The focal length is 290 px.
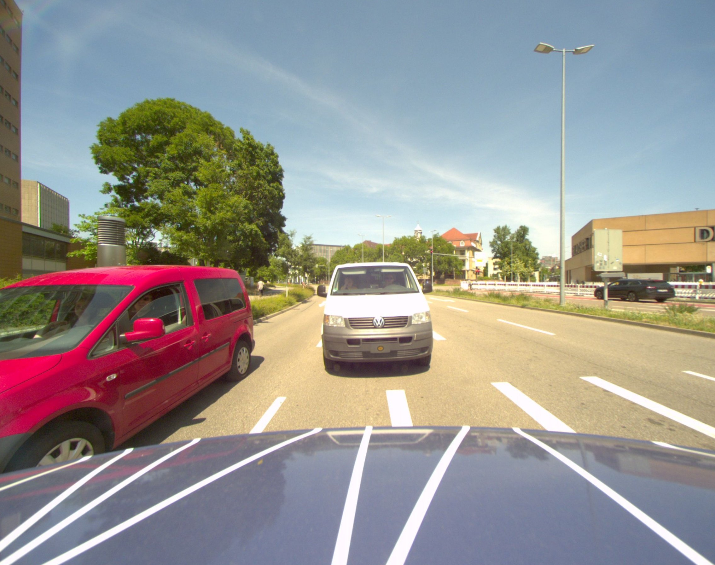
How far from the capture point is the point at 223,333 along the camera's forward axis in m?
4.18

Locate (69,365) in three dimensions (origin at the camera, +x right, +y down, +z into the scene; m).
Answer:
(-2.12, 0.61, 2.21)

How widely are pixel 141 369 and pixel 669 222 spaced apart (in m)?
39.1

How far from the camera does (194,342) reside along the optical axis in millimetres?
3523

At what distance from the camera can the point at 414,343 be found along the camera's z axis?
4.36 meters

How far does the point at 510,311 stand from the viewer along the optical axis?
13510 millimetres

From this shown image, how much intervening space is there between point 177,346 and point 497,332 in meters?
8.37

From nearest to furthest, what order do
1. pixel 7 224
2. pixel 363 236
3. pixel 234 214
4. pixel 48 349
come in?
pixel 48 349
pixel 234 214
pixel 7 224
pixel 363 236

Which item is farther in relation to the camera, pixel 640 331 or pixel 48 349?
pixel 640 331

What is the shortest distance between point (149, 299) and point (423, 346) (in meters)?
3.54

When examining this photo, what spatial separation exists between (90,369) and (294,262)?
1850 cm

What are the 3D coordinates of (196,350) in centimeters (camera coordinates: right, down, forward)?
(-191, 81, 349)

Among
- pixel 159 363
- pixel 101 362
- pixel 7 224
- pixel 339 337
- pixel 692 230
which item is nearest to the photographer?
pixel 101 362

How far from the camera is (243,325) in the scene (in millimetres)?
4899

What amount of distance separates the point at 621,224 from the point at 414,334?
3465 centimetres

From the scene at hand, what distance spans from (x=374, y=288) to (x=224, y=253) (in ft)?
17.6

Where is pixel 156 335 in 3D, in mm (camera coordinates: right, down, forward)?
(-2149, 570, 3178)

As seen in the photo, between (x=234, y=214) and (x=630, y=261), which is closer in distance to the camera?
(x=234, y=214)

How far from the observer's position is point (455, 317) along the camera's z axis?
12.1 metres

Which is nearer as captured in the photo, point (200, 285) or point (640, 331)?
point (200, 285)

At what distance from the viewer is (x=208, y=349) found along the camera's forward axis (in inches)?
147

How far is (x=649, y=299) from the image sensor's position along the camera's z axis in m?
16.3

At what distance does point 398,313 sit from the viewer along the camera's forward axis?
4.61 metres
